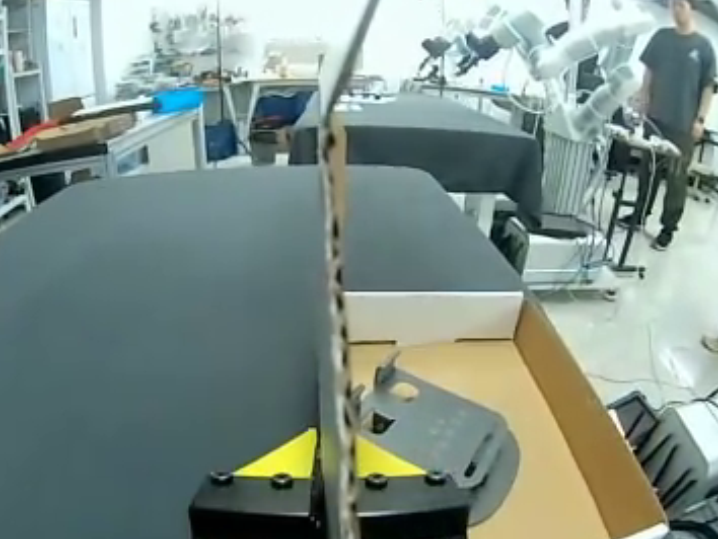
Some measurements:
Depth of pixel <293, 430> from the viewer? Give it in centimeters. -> 23.2 centimeters from the camera.
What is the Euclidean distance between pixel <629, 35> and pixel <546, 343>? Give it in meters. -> roughly 1.361 meters
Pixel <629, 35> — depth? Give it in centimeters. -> About 103.6 centimeters.
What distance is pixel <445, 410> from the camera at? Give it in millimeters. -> 234 millimeters, roughly.
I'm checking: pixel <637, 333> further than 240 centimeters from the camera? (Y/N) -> N
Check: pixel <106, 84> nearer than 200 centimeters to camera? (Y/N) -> N
